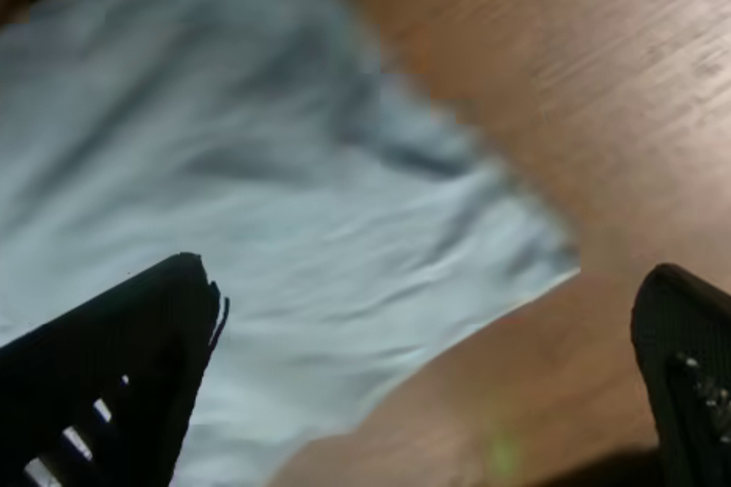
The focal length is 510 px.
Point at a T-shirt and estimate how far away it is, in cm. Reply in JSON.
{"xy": [212, 191], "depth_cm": 16.4}
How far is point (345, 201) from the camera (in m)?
0.17
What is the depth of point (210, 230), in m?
0.17
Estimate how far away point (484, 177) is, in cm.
16.5
